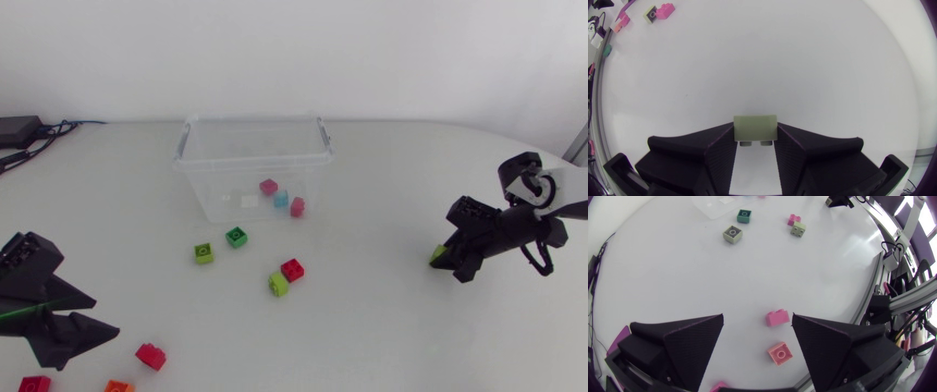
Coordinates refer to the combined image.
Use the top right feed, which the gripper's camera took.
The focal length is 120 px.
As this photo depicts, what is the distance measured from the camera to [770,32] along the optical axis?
0.155 meters

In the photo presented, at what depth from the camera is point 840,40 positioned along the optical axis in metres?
0.161

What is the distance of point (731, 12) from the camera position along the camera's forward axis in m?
0.165

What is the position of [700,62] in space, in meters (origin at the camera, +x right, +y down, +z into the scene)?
(-0.070, -0.036, 0.138)

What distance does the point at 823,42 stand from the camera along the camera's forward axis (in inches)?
6.14

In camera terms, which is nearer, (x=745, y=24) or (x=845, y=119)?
(x=845, y=119)

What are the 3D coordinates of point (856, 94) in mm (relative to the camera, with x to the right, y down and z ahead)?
(140, 5, 136)

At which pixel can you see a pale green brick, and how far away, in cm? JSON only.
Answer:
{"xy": [755, 128], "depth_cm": 8.5}

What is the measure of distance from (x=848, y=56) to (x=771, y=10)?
0.144m

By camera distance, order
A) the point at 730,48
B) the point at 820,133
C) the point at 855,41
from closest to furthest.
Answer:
the point at 820,133 < the point at 730,48 < the point at 855,41

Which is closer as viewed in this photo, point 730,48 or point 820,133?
point 820,133

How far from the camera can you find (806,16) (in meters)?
0.170

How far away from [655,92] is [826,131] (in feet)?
0.723

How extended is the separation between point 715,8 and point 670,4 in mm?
107

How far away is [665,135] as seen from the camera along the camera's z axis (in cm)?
11.2

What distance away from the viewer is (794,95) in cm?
13.2

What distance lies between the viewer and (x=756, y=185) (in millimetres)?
104

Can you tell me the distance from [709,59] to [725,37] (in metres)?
0.037
